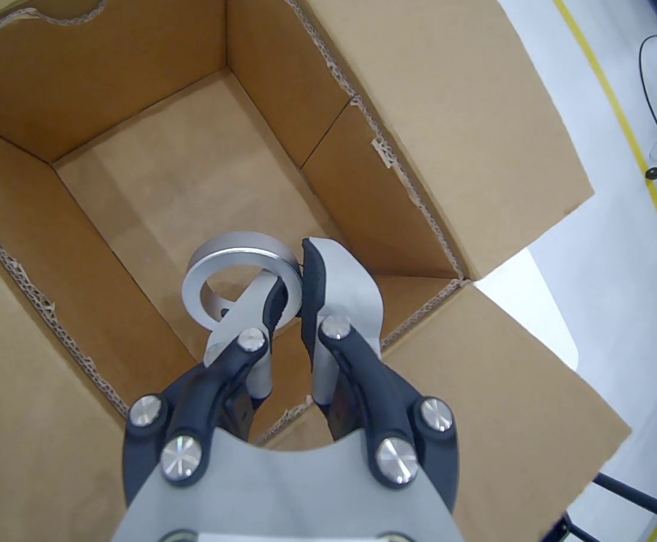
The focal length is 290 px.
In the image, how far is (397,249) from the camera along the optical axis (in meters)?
0.264

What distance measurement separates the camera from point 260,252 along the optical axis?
0.112 metres

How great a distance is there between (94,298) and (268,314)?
170 millimetres

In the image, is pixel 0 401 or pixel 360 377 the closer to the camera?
pixel 360 377

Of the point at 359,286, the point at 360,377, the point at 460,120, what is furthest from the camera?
the point at 460,120

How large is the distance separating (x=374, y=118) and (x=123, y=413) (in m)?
0.237

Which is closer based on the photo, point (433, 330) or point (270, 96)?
point (433, 330)

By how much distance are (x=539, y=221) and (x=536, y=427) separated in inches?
5.42

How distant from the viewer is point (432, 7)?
180mm

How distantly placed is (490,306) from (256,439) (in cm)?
17.8

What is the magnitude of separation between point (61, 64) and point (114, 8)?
0.185 ft

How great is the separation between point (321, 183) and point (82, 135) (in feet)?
0.805

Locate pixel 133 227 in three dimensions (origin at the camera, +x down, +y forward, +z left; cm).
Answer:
(-4.5, 27.6, 20.5)

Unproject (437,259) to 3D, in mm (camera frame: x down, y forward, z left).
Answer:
(-8, 222, -82)

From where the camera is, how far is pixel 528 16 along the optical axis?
1.372m

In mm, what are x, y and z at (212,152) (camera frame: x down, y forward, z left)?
(-130, 298, 128)

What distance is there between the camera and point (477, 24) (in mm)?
186

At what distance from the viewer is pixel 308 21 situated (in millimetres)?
176

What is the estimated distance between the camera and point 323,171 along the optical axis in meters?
0.288

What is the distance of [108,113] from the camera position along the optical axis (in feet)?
0.801

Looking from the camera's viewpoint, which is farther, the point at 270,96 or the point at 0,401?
the point at 270,96

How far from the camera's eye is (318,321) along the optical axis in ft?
0.298

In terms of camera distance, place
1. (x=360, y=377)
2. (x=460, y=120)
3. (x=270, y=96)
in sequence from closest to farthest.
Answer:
(x=360, y=377) < (x=460, y=120) < (x=270, y=96)
